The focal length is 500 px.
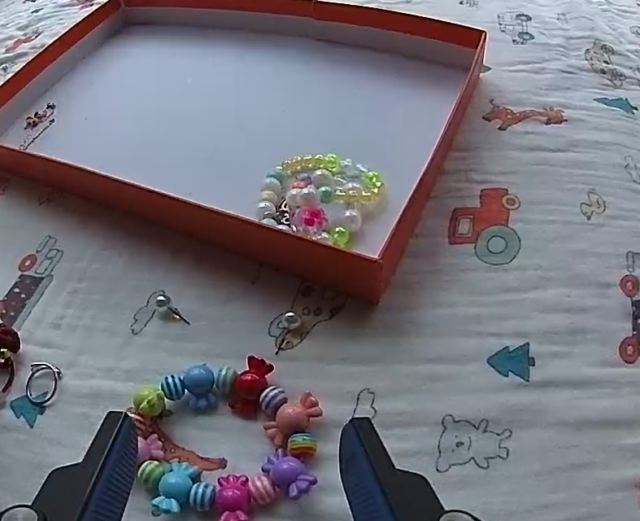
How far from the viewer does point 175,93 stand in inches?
11.94

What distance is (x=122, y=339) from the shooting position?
19.6 centimetres

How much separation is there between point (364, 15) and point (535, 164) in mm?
147

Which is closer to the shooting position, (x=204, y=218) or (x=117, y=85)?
(x=204, y=218)

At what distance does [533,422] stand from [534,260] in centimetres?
7.4

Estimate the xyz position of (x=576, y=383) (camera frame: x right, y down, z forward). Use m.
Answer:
(0.100, 0.044, 0.170)

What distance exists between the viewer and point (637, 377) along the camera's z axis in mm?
168

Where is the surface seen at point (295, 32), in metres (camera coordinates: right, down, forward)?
(-0.012, -0.161, 0.330)

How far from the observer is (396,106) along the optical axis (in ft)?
0.896

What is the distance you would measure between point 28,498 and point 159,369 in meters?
0.076

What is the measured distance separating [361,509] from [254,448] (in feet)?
0.257

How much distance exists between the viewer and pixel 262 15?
1.092ft

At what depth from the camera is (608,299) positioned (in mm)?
190

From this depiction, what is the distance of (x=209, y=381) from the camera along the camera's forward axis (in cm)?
17.5

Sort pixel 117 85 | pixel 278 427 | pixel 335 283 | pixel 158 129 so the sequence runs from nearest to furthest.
pixel 278 427, pixel 335 283, pixel 158 129, pixel 117 85

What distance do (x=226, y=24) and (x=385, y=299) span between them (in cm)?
26.3

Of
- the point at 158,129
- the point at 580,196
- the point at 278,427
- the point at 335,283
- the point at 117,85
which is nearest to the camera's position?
the point at 278,427

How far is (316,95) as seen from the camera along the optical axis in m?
0.285

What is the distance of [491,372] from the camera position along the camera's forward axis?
6.95 inches

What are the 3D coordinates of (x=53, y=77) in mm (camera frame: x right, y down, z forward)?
(-203, -148, 333)

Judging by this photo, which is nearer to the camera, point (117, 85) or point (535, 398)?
point (535, 398)

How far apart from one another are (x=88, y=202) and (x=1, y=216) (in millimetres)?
62

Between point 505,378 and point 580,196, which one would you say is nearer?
point 505,378
